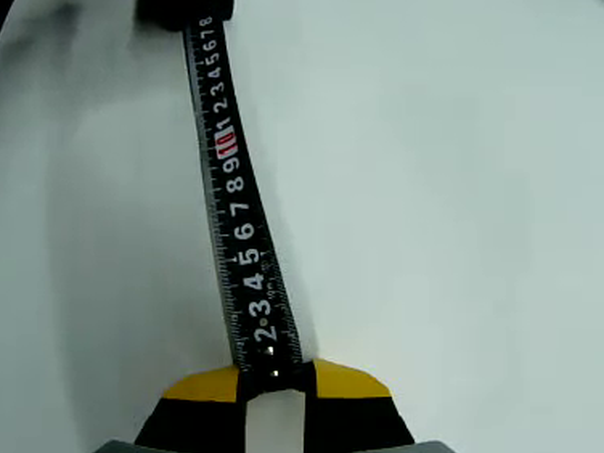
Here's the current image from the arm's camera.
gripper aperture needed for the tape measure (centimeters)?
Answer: 2.1 centimetres
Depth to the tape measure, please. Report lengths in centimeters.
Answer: 11.5 centimetres
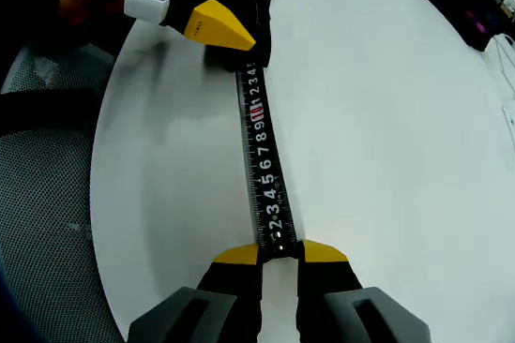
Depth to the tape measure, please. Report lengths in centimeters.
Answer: 11.2 centimetres
